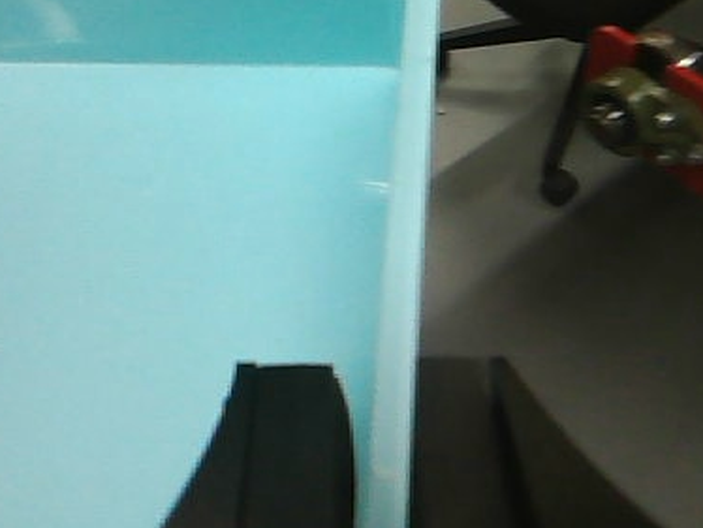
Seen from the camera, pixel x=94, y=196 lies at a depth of 9.3 inches.
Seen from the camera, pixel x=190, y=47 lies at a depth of 10.2 inches.
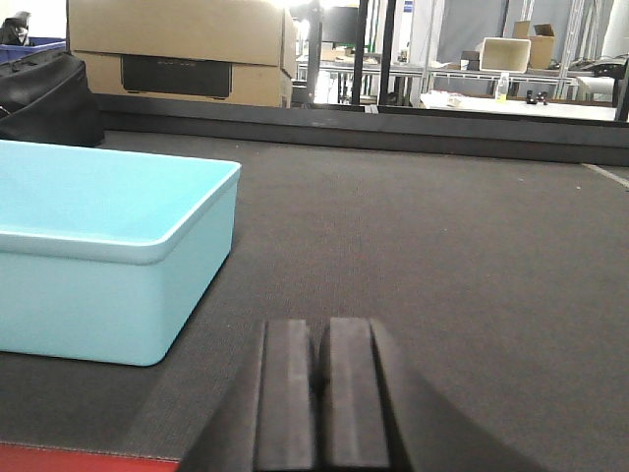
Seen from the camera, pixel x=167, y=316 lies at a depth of 13.9 inches.
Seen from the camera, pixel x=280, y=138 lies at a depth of 43.9 inches.
